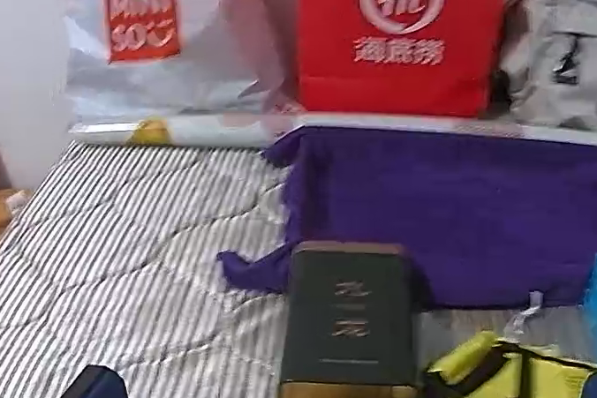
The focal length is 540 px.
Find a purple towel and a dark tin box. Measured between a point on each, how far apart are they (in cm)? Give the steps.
Purple towel: pixel (472, 213), depth ≈ 50.8 cm
Dark tin box: pixel (350, 338), depth ≈ 30.9 cm
Difference in the image plane ≈ 13.5 cm
Depth difference = 50.8 - 30.9 = 19.9 cm
Total distance = √(difference in the image plane² + depth difference²) = √(13.5² + 19.9²) = 24.0 cm
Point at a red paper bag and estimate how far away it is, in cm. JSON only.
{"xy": [401, 1], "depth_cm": 56.0}
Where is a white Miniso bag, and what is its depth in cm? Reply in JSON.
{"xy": [154, 1], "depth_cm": 49.3}
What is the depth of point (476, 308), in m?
0.418
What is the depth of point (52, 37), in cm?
67.0
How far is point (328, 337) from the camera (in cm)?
30.9
